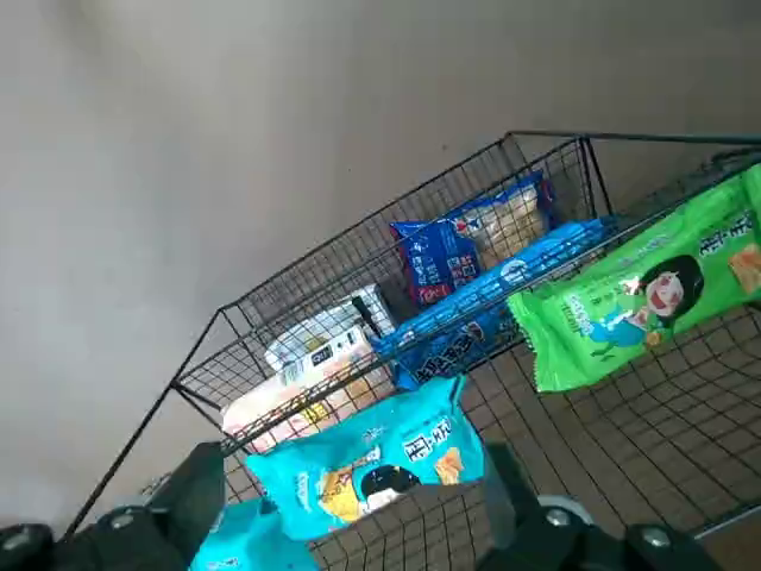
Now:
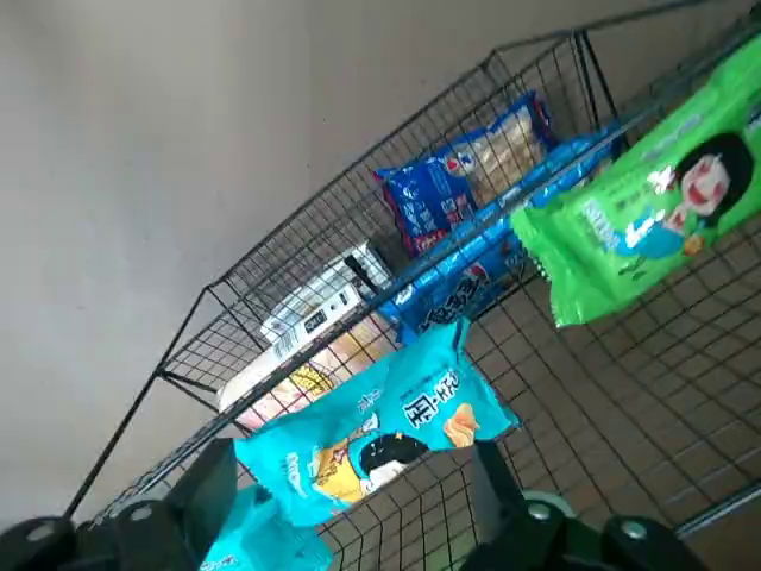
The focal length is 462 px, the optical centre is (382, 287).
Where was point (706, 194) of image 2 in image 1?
[665, 301]
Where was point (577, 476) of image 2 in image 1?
hidden
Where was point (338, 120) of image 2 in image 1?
[362, 173]
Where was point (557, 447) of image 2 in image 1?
hidden
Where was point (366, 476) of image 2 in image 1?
[365, 499]
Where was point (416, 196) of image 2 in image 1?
[425, 251]
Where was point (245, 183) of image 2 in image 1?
[269, 218]
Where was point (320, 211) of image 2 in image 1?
[335, 252]
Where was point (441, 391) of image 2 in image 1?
[436, 434]
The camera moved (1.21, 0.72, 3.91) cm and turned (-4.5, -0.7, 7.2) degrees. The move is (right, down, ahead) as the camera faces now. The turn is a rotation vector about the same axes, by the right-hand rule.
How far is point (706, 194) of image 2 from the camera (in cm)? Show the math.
Match in image 1: (665, 301)
Lens distortion: small
Without the rotation = (665, 301) rotated by (4.5, 0.7, -7.2) degrees = (671, 228)
Shift in x = 671 - 706 = -35 px
Pixels from centre = 671 - 382 = 289 px
Depth = (focal length × move right - pixels from centre × move ahead) / shift = (462 × 1.21 - 289 × 3.91) / (-35) = (559.02 - 1129.99) / (-35) = -570.97 / (-35) = 16.3 cm
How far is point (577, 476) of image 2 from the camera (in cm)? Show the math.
Match in image 1: hidden, so can't triangulate
Estimated depth ≈ 59.9 cm
